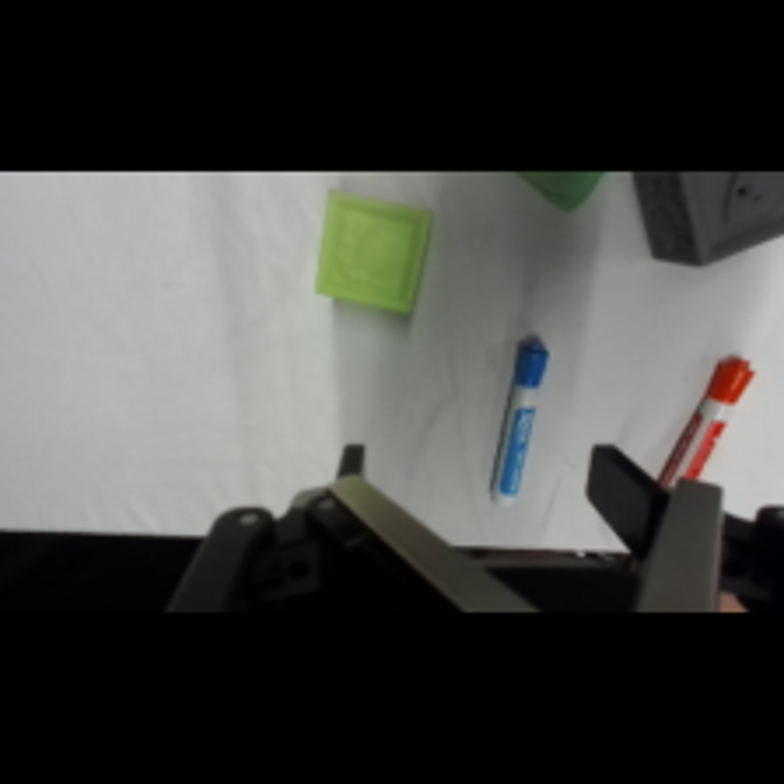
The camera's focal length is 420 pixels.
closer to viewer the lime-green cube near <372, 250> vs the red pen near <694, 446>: The lime-green cube.
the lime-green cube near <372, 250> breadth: 2.1 inches.
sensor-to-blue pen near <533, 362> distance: 11.1 inches.
